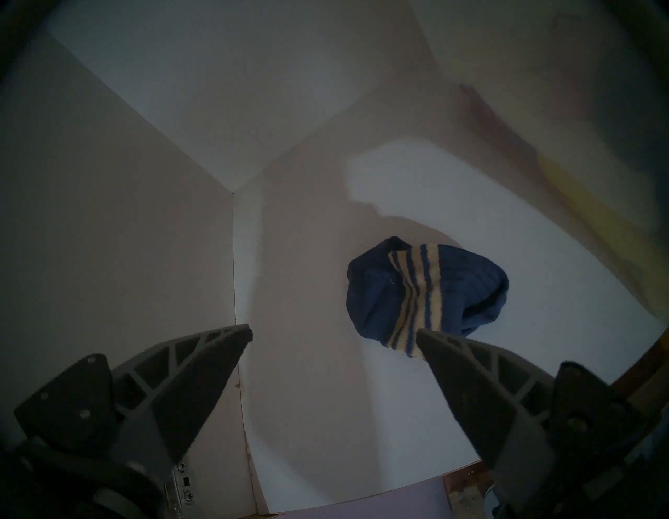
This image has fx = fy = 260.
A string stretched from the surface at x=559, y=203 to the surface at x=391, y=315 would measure 179 mm.
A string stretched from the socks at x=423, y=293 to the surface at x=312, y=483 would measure 201 mm.
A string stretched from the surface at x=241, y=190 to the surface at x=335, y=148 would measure 228 mm.
